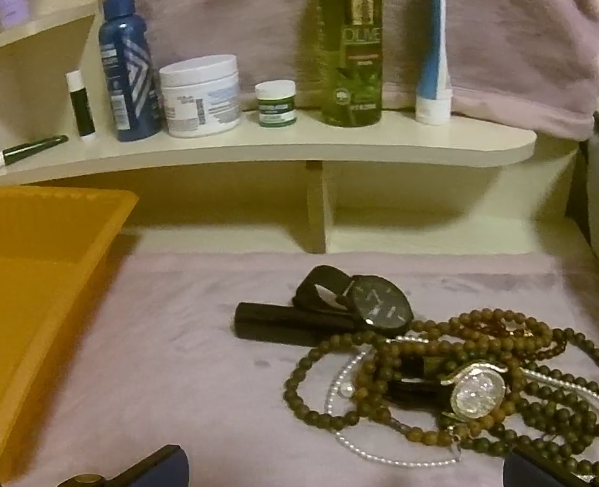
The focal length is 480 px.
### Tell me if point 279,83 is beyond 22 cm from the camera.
yes

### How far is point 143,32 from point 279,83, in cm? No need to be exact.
12 cm

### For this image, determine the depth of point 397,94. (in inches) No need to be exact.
15 in

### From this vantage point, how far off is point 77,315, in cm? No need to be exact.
33 cm

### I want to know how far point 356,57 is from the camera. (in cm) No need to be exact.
33 cm

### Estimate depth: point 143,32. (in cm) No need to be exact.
36 cm

